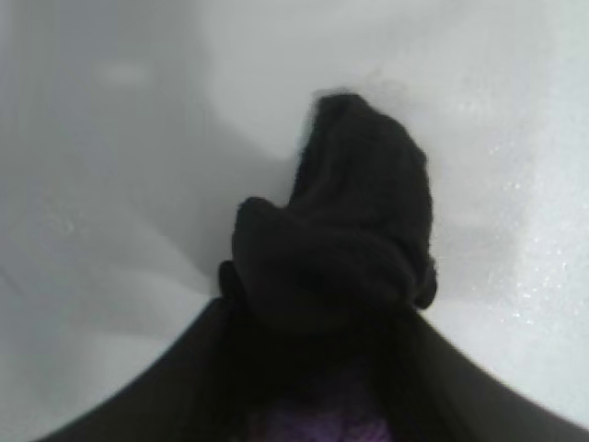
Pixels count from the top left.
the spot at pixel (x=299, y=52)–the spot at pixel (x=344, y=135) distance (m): 0.027
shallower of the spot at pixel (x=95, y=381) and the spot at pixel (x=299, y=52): spot at pixel (x=299, y=52)
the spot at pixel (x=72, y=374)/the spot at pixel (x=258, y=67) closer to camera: spot at pixel (x=258, y=67)
